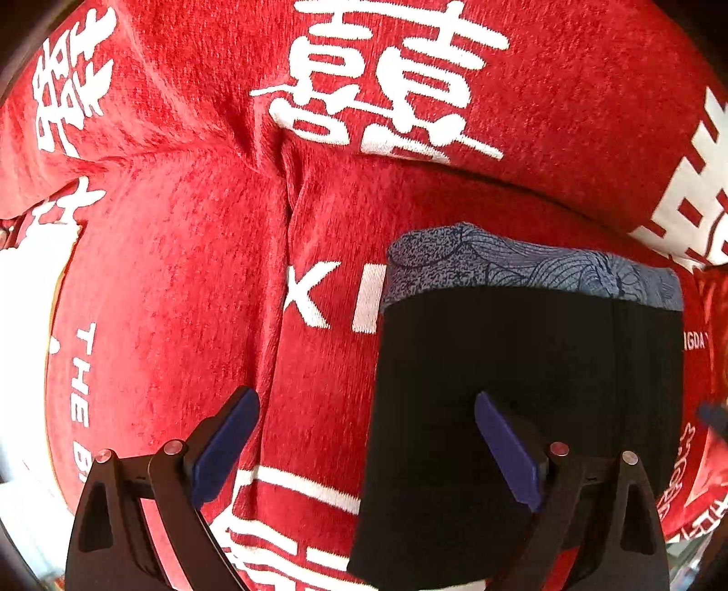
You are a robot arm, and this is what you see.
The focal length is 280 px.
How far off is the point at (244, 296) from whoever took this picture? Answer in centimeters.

Its depth is about 20.5 centimeters.

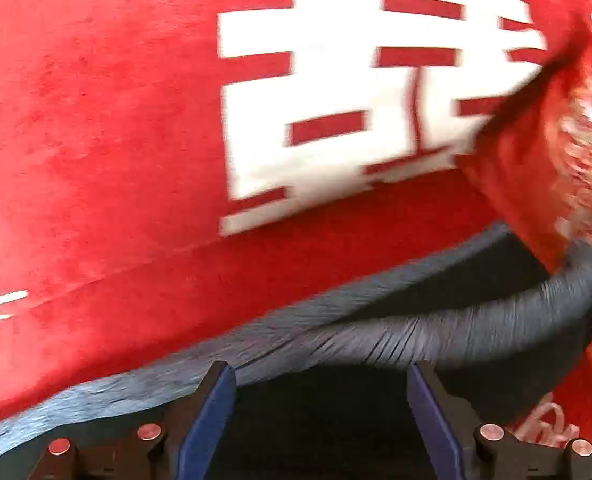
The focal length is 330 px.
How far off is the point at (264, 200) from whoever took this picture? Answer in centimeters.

Its depth is about 28.2 centimeters.

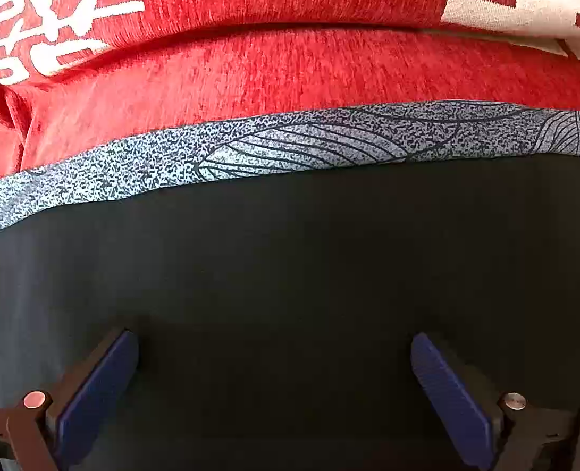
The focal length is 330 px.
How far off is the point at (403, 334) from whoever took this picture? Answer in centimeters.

Its depth is about 12.3 centimeters.

